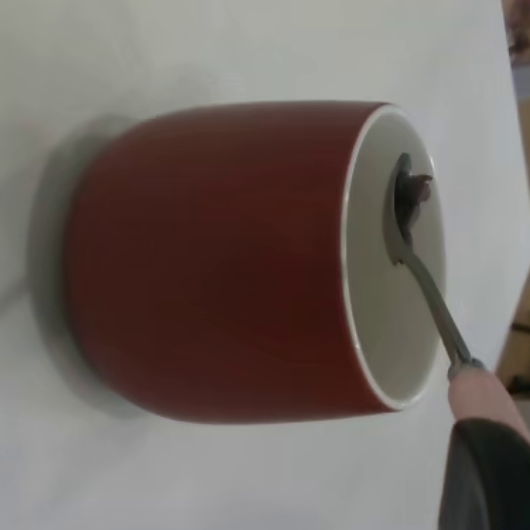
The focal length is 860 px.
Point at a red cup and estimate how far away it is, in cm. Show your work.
Position in the image: (215, 262)
Edges: (245, 104), (253, 421)
Apparent size = sqrt((253 - 245)**2 + (421 - 104)**2) = 317 px
Real size ~ 8.7 cm
Distance = focal length * real size / apparent size = 860 * 8.7 / 317 = 23.6 cm
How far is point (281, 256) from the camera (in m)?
0.208
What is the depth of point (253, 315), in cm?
21.4
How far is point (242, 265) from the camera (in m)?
0.213
